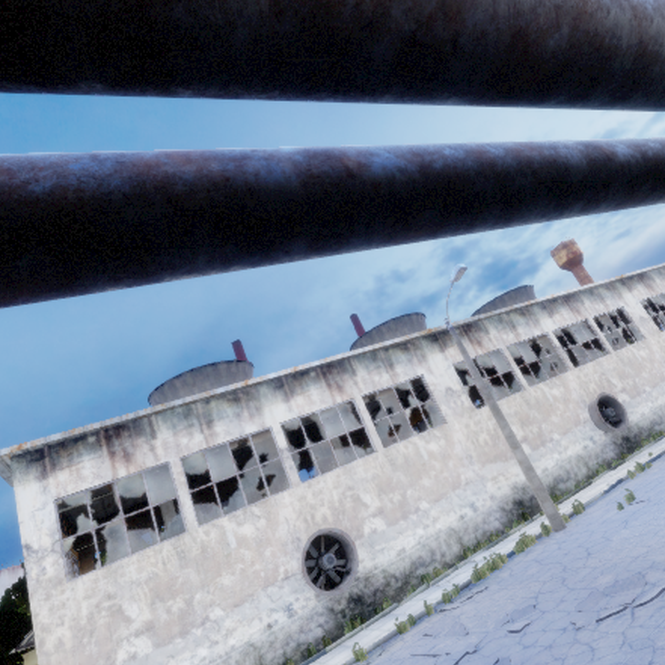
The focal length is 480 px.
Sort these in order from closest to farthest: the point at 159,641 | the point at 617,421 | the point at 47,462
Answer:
the point at 159,641
the point at 47,462
the point at 617,421

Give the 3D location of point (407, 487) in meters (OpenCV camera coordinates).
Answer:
(3.36, 6.66, 21.51)

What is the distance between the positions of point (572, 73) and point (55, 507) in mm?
19908

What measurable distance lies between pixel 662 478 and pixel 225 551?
16270mm

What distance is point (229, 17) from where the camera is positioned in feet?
3.91

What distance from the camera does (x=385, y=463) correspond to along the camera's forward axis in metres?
21.7

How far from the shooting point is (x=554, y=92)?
197 cm

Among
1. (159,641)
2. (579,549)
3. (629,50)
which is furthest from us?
(159,641)

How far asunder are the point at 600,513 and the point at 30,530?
19322 mm

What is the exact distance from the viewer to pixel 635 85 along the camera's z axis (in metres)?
2.14

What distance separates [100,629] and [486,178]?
18712 mm

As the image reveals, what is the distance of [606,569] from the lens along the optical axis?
11.8 meters

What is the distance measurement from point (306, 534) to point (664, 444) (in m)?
19.3

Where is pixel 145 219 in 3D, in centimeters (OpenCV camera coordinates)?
(-73, -45, 191)

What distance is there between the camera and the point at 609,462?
2571 cm

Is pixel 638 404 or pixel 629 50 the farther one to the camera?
pixel 638 404

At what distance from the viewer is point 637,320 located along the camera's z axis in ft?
105

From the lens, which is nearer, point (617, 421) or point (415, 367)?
point (415, 367)

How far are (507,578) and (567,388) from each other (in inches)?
595

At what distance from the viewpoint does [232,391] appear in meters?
20.9

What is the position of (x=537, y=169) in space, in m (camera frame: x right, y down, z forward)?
(1.32, -1.05, 2.93)

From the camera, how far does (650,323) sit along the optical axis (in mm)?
32486

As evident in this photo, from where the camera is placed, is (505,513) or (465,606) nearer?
(465,606)
